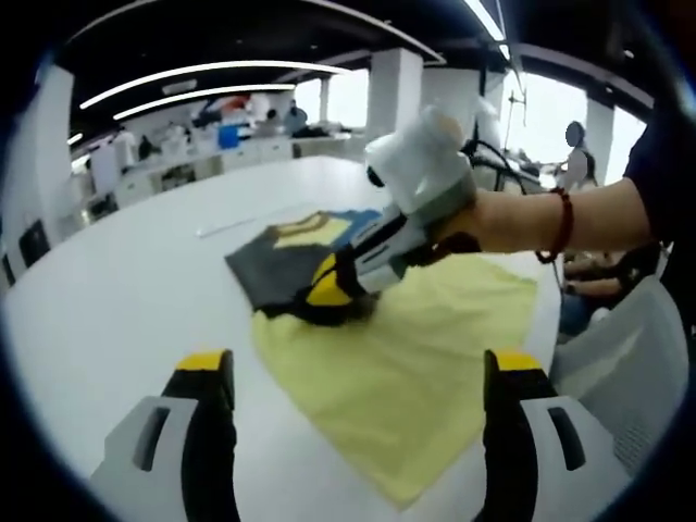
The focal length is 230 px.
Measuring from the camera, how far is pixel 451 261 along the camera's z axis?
354 mm

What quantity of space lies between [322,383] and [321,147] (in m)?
3.311

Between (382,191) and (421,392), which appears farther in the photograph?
(382,191)

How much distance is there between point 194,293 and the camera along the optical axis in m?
0.259

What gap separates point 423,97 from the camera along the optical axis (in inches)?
153.39

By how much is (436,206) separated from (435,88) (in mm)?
5116

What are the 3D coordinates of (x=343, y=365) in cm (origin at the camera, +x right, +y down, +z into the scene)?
(-1.2, 10.3, 19.8)

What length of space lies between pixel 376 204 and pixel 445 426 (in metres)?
0.489

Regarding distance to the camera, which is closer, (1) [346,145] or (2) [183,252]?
(2) [183,252]

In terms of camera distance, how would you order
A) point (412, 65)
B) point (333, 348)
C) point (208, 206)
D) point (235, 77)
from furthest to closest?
1. point (235, 77)
2. point (412, 65)
3. point (208, 206)
4. point (333, 348)

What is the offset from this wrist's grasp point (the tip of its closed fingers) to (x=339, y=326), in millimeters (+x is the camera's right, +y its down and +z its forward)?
(-15, 26, 114)

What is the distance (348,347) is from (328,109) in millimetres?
6421

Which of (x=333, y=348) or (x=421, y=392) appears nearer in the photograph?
(x=421, y=392)

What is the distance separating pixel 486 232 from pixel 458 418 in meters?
0.160

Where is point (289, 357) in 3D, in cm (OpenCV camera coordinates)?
(-6.4, 9.8, 20.1)

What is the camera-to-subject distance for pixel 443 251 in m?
0.199

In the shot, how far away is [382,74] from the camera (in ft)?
11.391

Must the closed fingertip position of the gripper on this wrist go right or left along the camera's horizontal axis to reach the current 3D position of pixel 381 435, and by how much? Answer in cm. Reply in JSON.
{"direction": "right", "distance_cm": 2.2}

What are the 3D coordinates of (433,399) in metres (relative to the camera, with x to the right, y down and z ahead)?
(0.068, 0.128, 0.167)

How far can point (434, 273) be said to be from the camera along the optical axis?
12.84 inches

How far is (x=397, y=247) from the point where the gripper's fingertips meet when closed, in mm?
82

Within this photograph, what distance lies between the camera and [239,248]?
1.168ft

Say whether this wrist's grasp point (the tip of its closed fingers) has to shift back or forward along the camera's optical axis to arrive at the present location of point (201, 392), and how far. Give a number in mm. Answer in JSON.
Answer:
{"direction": "back", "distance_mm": 66}

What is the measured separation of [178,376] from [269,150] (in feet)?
8.277

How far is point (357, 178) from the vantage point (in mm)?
771

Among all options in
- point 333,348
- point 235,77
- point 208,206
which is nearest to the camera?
point 333,348

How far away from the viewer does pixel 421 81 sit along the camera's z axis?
3.750 meters
